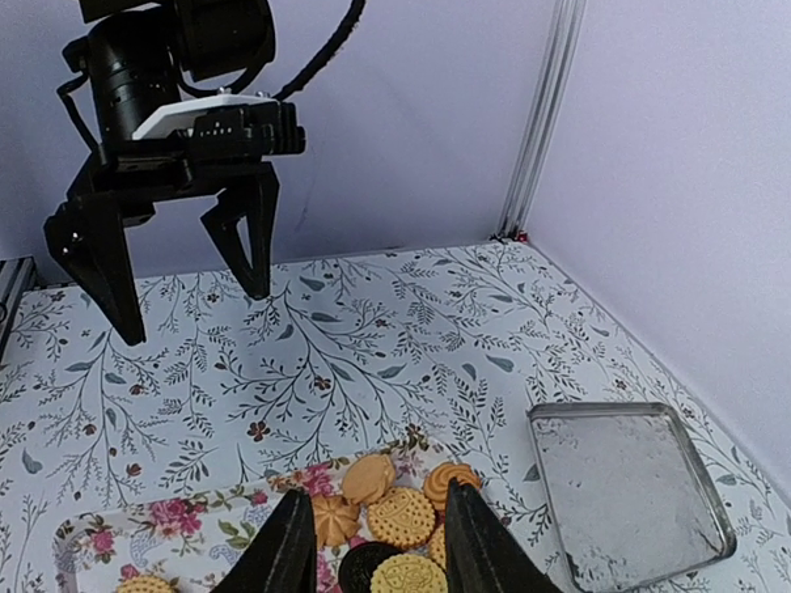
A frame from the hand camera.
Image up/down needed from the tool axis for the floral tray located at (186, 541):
down
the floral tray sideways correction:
left 0.124 meters
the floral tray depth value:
0.242 meters
